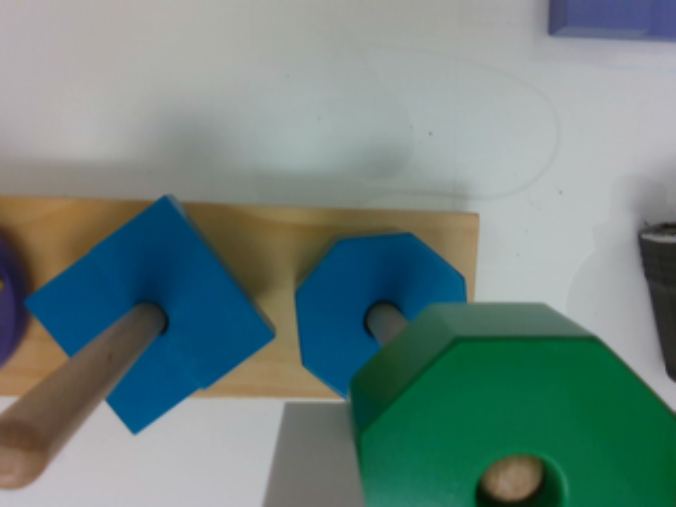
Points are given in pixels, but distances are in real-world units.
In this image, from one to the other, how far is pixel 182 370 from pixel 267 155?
0.348 feet

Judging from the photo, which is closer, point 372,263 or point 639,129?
point 372,263

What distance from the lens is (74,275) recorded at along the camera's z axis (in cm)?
24.8

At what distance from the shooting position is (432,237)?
0.955 ft

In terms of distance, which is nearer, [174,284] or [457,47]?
[174,284]

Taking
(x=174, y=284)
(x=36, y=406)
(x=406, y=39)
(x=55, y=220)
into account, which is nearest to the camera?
(x=36, y=406)

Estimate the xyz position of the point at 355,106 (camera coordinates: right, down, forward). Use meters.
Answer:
(0.008, -0.068, 0.301)

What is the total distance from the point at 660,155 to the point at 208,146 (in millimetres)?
215

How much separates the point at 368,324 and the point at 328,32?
0.137 meters

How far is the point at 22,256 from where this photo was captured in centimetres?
27.7

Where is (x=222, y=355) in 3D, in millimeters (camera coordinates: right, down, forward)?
(-46, 41, 254)

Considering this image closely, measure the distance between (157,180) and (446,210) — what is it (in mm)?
136

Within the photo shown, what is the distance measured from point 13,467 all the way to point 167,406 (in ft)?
0.479

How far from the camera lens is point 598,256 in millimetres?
316

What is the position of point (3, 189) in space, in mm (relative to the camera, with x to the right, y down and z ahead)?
(-151, -28, 293)

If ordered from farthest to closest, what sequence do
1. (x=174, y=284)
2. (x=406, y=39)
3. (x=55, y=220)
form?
(x=406, y=39) → (x=55, y=220) → (x=174, y=284)

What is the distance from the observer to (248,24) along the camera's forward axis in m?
0.294

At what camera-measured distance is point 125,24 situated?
29.0 cm

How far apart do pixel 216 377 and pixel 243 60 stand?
14.2 centimetres

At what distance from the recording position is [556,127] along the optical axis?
1.013 ft

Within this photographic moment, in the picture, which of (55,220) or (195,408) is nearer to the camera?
(55,220)

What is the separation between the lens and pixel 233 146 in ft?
0.981

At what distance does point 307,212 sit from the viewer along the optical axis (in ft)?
0.938
